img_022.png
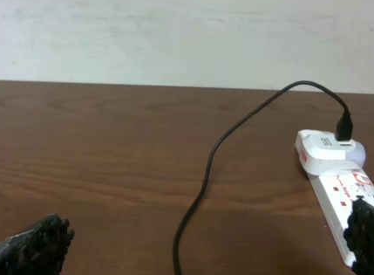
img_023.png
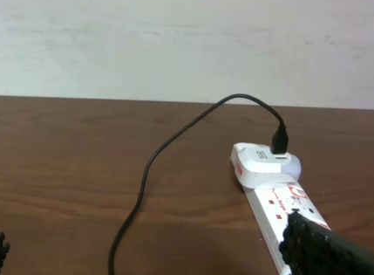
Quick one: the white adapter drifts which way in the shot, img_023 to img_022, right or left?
Right
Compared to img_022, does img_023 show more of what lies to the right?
Yes
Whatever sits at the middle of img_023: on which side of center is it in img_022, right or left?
Right
